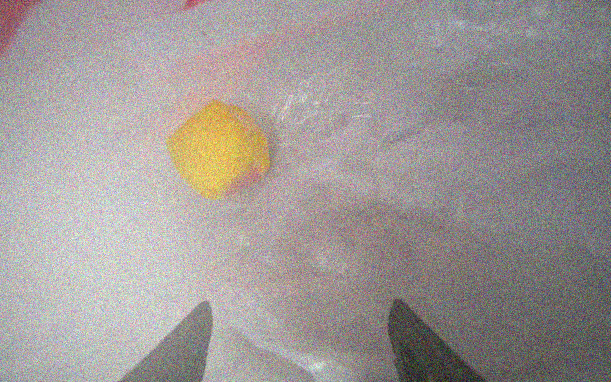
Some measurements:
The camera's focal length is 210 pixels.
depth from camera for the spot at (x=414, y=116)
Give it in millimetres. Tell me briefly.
Depth: 133 mm.
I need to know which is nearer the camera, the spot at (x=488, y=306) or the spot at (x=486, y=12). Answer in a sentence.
The spot at (x=488, y=306) is closest.
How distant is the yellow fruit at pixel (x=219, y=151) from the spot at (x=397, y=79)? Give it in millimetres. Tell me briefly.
About 124 mm, straight-line.
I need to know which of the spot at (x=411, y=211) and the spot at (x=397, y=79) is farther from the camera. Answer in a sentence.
The farther one is the spot at (x=397, y=79).
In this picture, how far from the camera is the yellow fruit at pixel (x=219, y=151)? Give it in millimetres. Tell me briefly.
Looks like 128 mm.
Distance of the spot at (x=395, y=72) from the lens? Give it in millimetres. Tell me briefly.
145 mm or so.
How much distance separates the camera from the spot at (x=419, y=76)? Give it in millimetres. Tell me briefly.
About 137 mm from the camera.
